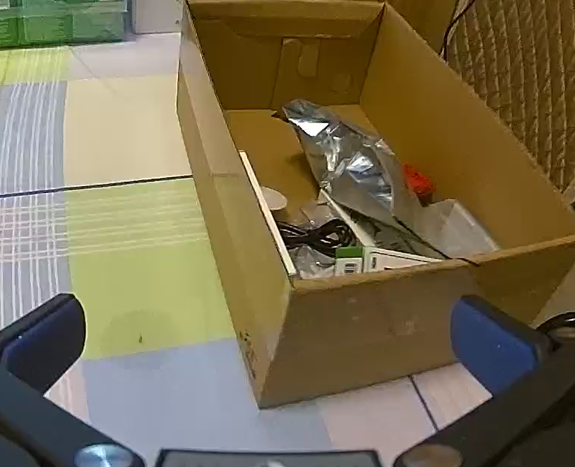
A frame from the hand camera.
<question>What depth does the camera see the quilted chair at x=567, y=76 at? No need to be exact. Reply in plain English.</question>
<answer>767 millimetres.</answer>
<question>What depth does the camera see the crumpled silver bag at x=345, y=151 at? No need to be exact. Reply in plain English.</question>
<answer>439 millimetres.</answer>
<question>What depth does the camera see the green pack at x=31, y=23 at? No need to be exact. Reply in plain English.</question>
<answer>578 millimetres.</answer>
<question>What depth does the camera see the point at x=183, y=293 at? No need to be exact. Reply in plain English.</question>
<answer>417 millimetres.</answer>
